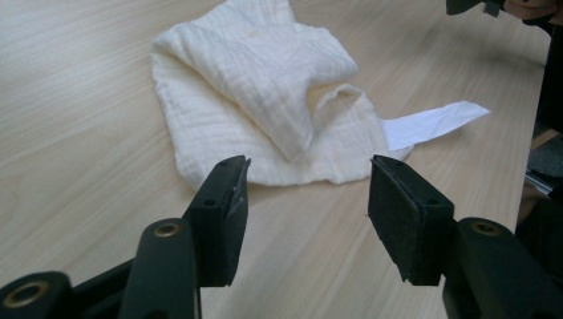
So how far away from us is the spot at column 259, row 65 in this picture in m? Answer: 0.185 meters
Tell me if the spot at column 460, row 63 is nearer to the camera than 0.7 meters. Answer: yes
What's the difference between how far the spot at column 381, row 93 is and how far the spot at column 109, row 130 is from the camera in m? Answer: 0.072 meters
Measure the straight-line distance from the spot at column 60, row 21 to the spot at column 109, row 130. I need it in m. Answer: 0.133 meters
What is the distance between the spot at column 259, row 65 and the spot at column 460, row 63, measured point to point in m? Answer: 0.252 meters
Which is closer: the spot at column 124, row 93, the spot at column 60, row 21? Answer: the spot at column 124, row 93
